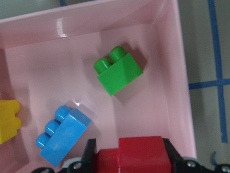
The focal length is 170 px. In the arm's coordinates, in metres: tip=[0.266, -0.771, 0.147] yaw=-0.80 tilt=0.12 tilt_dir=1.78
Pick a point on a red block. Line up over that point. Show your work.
Red block: at (139, 153)
Where the gripper would land: (128, 146)
Offset right in the image ≈ 0.011 m
Offset up in the image ≈ 0.009 m (measured parallel to the ground, though from here the point appears below the landing spot)
Image right, in the arm's axes = (cos(yaw), sin(yaw)) = (cos(-0.80), sin(-0.80)) = (0.697, -0.717)
Image up, in the arm's axes = (-sin(yaw), cos(yaw)) = (0.717, 0.697)
Move = offset right × image right + offset up × image up = 0.011 × (0.697, -0.717) + 0.009 × (0.717, 0.697) = (0.014, -0.002) m
Target = tip + move = (0.266, -0.771) + (0.014, -0.002) = (0.280, -0.773) m
Distance to move = √(0.014² + (-0.002)²) = 0.014 m
Lined up before the move (within 0.02 m)? 0.014 < 0.02, so yes
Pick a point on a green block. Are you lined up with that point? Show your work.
Green block: at (119, 74)
Where the gripper would land: (128, 146)
Offset right in the image ≈ -0.016 m
Offset up in the image ≈ 0.073 m
Image right, in the arm's axes = (cos(yaw), sin(yaw)) = (cos(-0.80), sin(-0.80)) = (0.697, -0.717)
Image up, in the arm's axes = (-sin(yaw), cos(yaw)) = (0.717, 0.697)
Move = offset right × image right + offset up × image up = -0.016 × (0.697, -0.717) + 0.073 × (0.717, 0.697) = (0.041, 0.062) m
Target = tip + move = (0.266, -0.771) + (0.041, 0.062) = (0.307, -0.709) m
Distance to move = √(0.041² + 0.062²) = 0.074 m
Lined up (within 0.02 m)? 0.074 ≥ 0.02, so no
